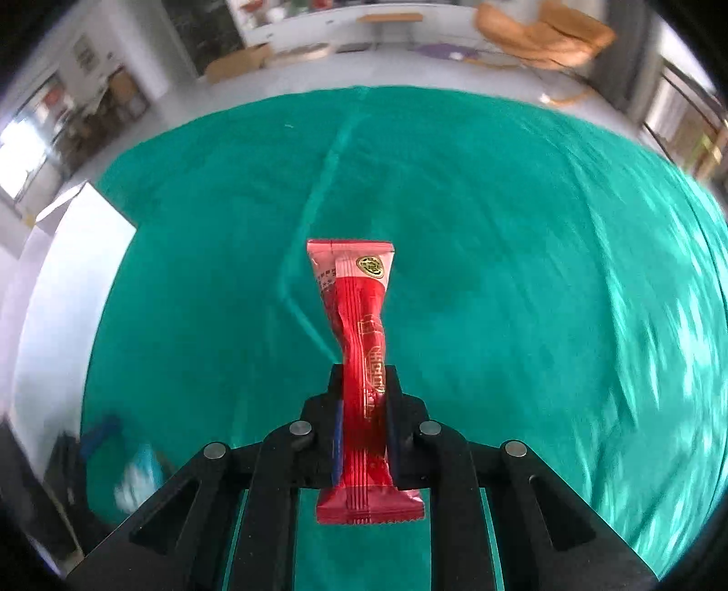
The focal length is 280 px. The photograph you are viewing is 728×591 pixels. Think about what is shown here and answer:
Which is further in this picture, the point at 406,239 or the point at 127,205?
the point at 127,205

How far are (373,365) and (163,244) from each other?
24.9cm

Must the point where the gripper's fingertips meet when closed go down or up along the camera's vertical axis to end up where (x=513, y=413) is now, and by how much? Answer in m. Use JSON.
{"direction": "down", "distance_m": 0.024}

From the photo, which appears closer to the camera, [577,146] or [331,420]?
[331,420]

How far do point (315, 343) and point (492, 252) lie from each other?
12.5 centimetres

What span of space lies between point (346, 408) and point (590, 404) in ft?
0.480

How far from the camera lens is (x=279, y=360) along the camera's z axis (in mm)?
158

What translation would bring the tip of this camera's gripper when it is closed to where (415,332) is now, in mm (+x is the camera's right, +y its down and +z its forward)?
(29, -20, 24)

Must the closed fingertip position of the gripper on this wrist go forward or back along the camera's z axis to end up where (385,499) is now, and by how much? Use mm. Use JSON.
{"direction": "back", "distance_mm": 55}

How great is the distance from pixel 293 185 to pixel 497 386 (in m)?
0.208

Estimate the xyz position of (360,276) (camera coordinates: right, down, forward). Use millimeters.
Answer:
(0, -10, 112)

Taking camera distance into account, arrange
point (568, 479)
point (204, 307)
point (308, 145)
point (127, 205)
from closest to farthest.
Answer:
point (568, 479) < point (204, 307) < point (308, 145) < point (127, 205)

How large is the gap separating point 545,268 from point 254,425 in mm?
206

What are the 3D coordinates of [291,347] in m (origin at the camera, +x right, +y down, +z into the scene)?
(-0.041, 0.026, 0.160)

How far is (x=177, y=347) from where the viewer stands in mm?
174

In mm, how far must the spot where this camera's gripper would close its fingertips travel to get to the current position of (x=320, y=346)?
40

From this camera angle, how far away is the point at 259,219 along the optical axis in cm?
20.6

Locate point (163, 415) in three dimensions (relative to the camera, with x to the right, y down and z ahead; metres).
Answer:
(-0.144, 0.083, 0.156)

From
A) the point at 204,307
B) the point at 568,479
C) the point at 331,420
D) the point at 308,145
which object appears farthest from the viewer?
the point at 308,145

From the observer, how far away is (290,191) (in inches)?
8.36

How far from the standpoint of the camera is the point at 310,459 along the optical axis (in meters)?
0.069

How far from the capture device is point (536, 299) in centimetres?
14.9

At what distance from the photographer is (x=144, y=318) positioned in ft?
0.635

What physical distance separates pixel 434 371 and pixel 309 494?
0.318ft

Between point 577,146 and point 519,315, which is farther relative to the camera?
point 577,146

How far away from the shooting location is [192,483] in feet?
0.174

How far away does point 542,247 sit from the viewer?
0.162m
